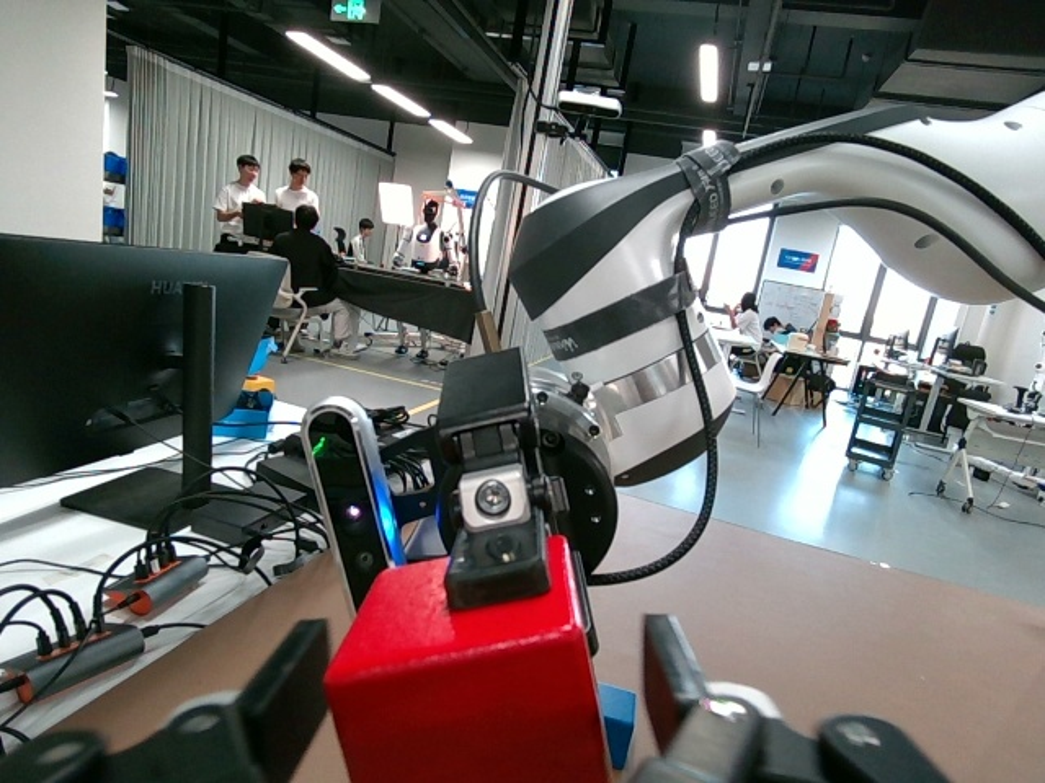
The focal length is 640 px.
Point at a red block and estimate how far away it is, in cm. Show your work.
Pixel: (441, 694)
Edge pixels: (332, 707), (589, 657)
Size in the image = sqrt((589 - 332)**2 + (707 - 657)**2) = 262 px
Actual size ~ 6.2 cm
Distance from the camera = focal length * actual size / size in the image = 640 * 6.2 / 262 = 15.1 cm
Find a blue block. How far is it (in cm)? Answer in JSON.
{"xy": [614, 700], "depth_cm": 59.5}
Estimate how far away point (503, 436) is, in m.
0.24
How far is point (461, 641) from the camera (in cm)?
15.3
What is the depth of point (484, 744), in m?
0.15
